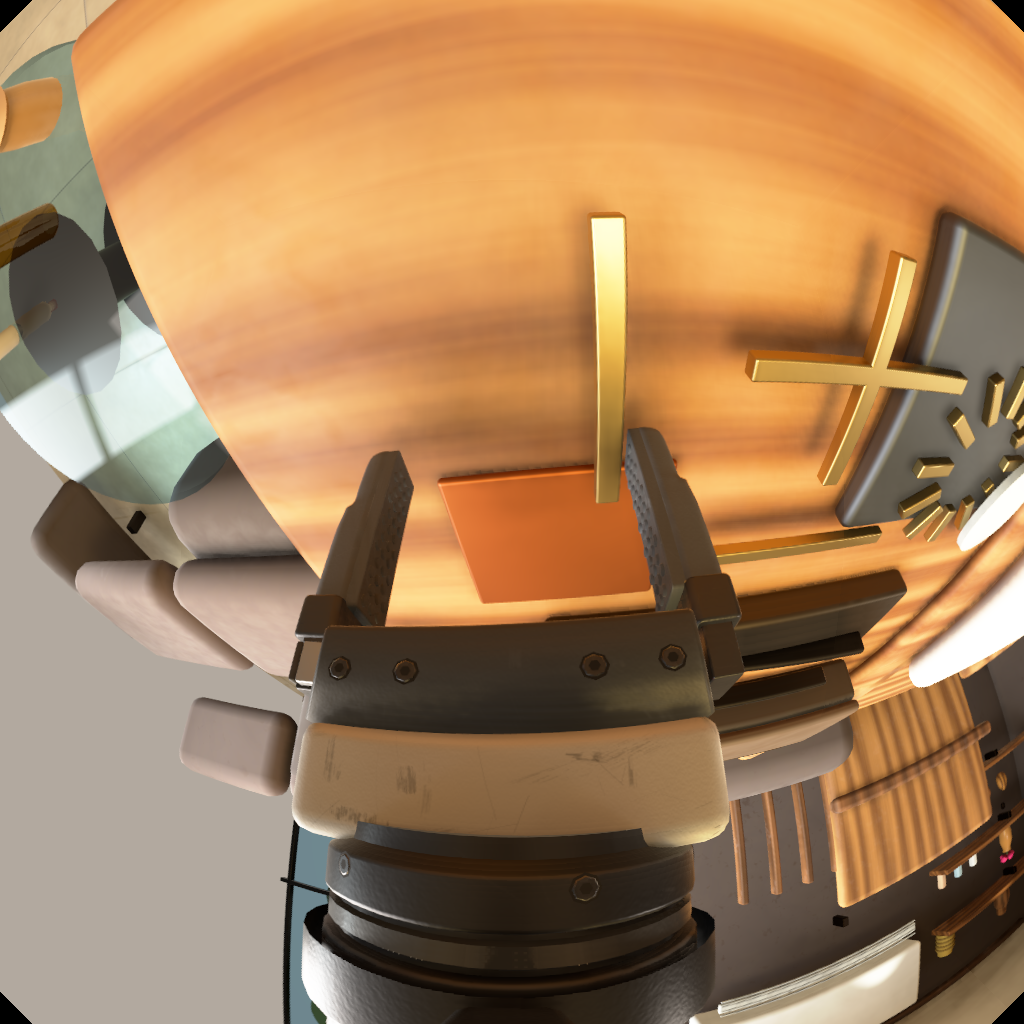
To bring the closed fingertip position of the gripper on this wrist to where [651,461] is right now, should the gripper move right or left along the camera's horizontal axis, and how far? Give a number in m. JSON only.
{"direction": "right", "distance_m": 0.036}

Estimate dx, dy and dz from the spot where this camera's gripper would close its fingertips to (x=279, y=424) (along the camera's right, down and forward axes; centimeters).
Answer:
(-8.6, -1.6, 0.8)

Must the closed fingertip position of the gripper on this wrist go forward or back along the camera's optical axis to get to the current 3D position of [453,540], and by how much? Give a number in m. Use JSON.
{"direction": "forward", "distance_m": 0.056}

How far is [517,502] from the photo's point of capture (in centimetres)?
16.2

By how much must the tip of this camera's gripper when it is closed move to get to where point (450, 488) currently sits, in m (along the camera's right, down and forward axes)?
(-0.024, 0.008, 0.027)

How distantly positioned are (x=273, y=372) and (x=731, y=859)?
2.74 m

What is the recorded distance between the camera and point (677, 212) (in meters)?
0.09

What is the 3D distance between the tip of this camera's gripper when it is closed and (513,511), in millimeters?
40

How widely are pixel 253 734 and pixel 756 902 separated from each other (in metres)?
2.62

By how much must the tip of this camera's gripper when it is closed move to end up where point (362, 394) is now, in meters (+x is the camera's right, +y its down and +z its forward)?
(-0.050, -0.022, 0.000)

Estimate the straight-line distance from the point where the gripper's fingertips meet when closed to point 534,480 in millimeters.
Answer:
25

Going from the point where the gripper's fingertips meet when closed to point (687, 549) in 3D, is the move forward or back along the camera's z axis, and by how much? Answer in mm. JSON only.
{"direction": "back", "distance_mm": 42}

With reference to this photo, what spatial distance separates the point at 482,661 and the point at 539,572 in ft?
0.43

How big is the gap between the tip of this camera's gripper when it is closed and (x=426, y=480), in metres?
0.04

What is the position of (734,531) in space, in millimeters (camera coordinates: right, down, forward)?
(105, 9, 180)

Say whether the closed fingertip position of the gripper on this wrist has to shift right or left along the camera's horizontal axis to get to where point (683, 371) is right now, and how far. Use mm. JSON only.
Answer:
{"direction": "right", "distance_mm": 54}

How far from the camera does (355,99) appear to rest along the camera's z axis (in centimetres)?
6.2

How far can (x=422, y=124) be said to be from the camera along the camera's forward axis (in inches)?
2.73

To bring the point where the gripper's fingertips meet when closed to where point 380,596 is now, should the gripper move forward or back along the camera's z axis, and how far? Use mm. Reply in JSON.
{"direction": "back", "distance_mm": 27}

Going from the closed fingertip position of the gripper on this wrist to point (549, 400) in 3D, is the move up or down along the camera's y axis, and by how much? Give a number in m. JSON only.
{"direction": "up", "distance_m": 0.019}
